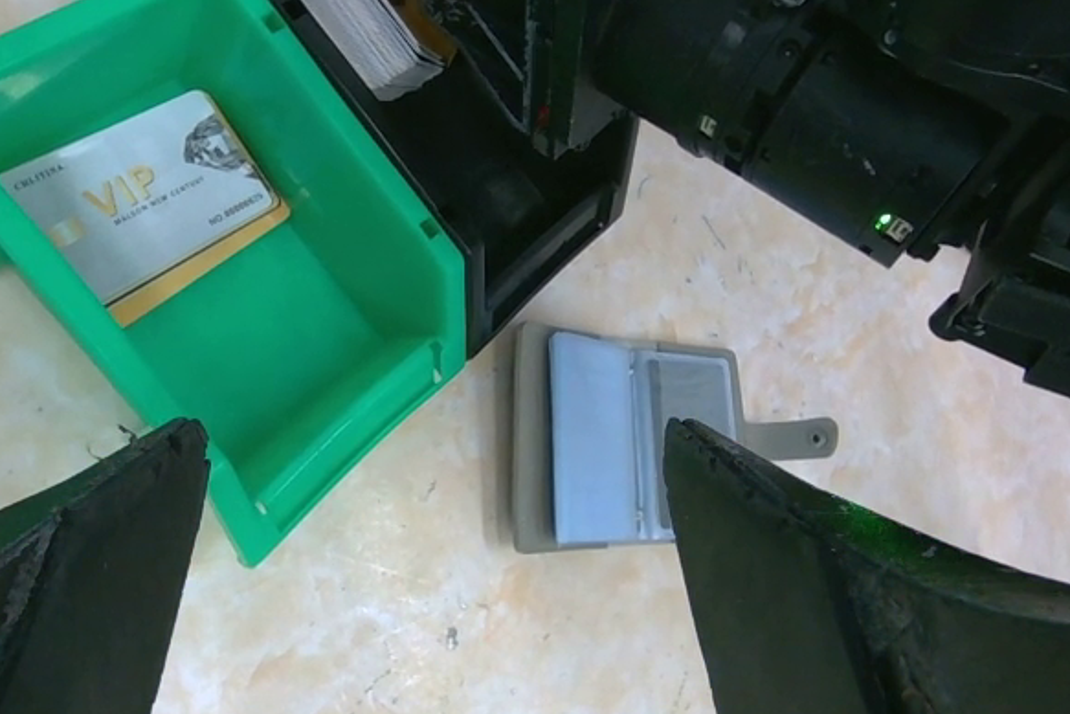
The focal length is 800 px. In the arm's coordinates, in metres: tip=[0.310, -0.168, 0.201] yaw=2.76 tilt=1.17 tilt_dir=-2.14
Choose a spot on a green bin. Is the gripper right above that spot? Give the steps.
Green bin: at (303, 345)
Going straight down, the gripper lands at: (265, 489)
Gap right in the image ≈ 0.022 m
Gap up in the image ≈ 0.063 m
Image right, in the arm's axes = (cos(yaw), sin(yaw)) = (cos(2.76), sin(2.76)) = (-0.928, 0.372)
Image up, in the arm's axes = (-sin(yaw), cos(yaw)) = (-0.372, -0.928)
Move = gap right × image right + gap up × image up = 0.022 × (-0.928, 0.372) + 0.063 × (-0.372, -0.928) = (-0.044, -0.050) m
Goal = tip + move = (0.310, -0.168) + (-0.044, -0.050) = (0.266, -0.218) m
Distance to move = √((-0.044)² + (-0.050)²) = 0.067 m
Lined up (within 0.02 m)? 0.067 ≥ 0.02, so no
